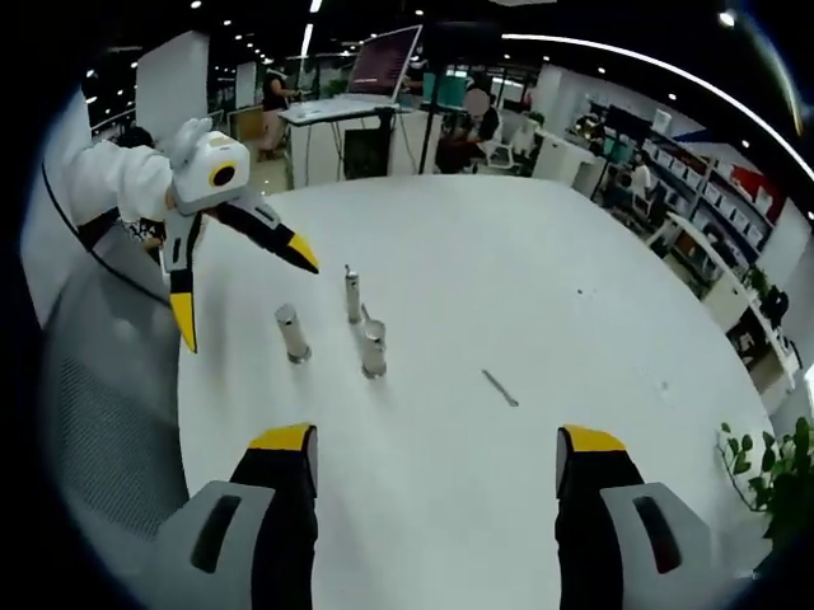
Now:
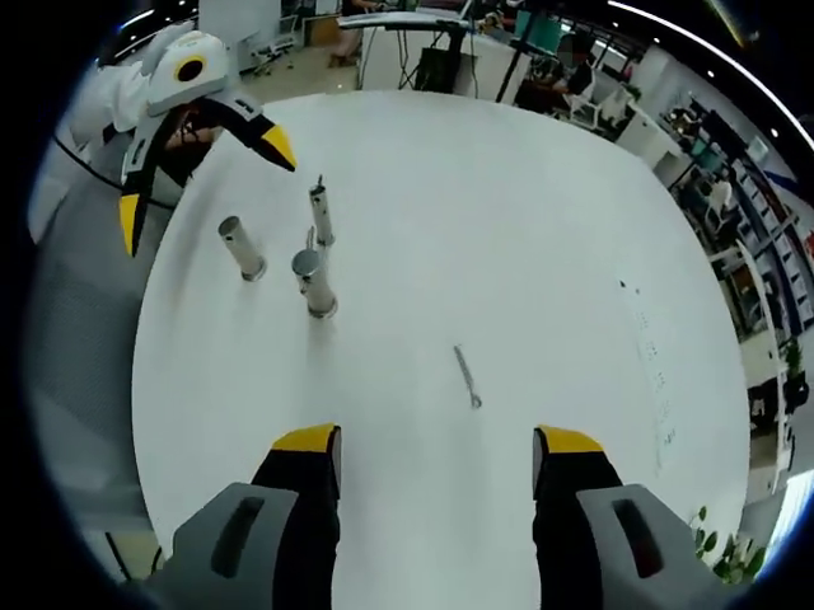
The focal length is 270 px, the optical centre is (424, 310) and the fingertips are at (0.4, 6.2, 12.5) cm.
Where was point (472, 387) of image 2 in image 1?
[507, 395]
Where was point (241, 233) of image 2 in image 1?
[295, 318]
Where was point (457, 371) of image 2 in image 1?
[491, 388]
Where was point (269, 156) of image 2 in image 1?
[294, 261]
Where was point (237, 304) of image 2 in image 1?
[293, 384]
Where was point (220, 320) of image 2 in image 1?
[281, 400]
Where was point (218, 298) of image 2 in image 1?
[268, 382]
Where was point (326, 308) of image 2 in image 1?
[382, 368]
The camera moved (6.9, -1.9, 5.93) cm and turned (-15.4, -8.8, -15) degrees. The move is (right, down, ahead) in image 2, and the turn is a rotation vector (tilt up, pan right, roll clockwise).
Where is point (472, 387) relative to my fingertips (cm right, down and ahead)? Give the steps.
Match in image 1: (507, 395)
Lens distortion: small
Corrected for the turn = (507, 395) rotated by (15.4, 8.8, 15) degrees = (532, 346)
Disparity in x = 532 - 472 = 60 px
Pixels from centre = 532 - 424 = 108 px
Depth = (focal length * move right - pixels from centre * move ahead) / disparity = (270 * 6.9 - 108 * 5.93) / 60 = (1863 - 640.44) / 60 = 1222.56 / 60 = 20.4 cm
Right of the camera ≈ 3.7 cm
Down from the camera ≈ 6.0 cm
Offset = (right, down, depth) - fingertips = (3.7, 6.0, 20.4) - (0.4, 6.2, 12.5) = (3.3, -0.2, 7.9) cm
Would the fingertips close on that exact spot? no
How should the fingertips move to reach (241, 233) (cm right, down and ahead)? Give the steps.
Match in image 1: (295, 318)
Lens distortion: too large to triangulate
Depth by eye ≈ 16.2 cm
Right of the camera ≈ -13.7 cm
Down from the camera ≈ -5.8 cm
Offset = (right, down, depth) - fingertips = (-13.7, -5.8, 16.2) - (0.4, 6.2, 12.5) = (-14.1, -12.0, 3.7) cm
Would the fingertips close on that exact spot? no
